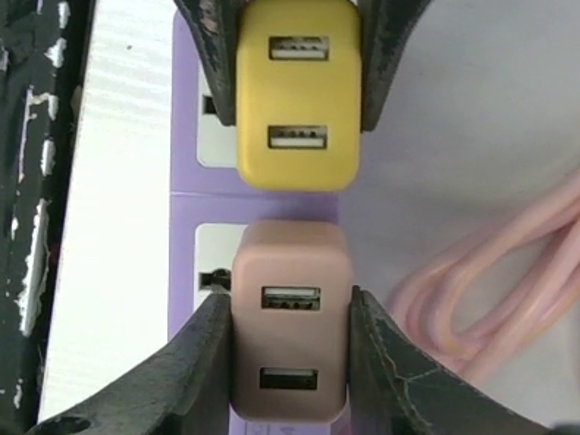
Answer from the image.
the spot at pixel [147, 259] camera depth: 21.4 centimeters
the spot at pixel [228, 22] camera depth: 12.3 centimeters
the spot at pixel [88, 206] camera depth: 21.3 centimeters
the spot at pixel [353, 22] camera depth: 12.9 centimeters
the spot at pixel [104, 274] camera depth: 21.5 centimeters
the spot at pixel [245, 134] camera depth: 13.2 centimeters
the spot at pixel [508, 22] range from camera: 20.1 centimeters
